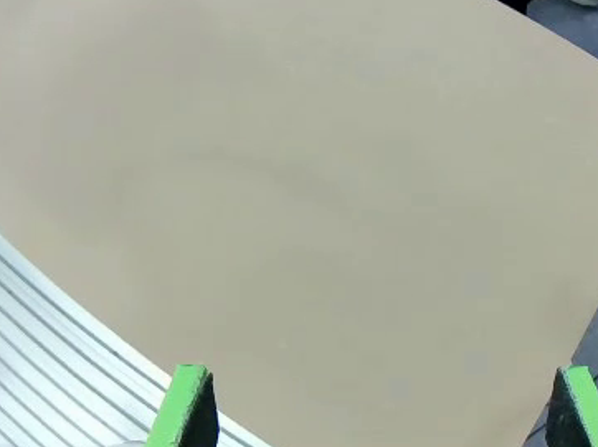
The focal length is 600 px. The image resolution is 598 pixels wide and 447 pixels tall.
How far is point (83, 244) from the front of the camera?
0.67 meters

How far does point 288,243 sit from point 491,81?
31.0cm

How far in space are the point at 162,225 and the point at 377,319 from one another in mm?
261

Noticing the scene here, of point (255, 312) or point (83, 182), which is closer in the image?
point (255, 312)

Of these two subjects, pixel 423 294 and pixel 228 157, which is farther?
pixel 228 157

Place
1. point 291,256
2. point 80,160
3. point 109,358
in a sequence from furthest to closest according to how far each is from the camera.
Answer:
point 109,358 > point 80,160 > point 291,256

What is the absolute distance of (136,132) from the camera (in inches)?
27.65

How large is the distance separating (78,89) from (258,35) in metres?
0.24

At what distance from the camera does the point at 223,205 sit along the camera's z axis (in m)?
0.67

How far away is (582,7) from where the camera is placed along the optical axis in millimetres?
1664

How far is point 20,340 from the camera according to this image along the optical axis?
79.5cm

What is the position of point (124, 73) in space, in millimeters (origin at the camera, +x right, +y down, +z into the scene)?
(-225, -187, 725)

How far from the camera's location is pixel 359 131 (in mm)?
678

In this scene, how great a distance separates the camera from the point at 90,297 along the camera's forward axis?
65.8cm

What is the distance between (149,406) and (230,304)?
9.13 inches

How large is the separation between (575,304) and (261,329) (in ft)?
1.13

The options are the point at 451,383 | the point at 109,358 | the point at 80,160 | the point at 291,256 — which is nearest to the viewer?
the point at 451,383

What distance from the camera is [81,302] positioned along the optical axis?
25.85 inches

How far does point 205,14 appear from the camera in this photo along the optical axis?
0.74 metres

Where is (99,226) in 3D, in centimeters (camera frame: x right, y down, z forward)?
(-23.4, 0.5, 67.7)

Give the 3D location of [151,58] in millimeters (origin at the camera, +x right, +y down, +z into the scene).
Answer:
(-191, -206, 727)

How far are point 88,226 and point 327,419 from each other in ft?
1.14

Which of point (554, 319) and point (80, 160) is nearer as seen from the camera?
point (554, 319)
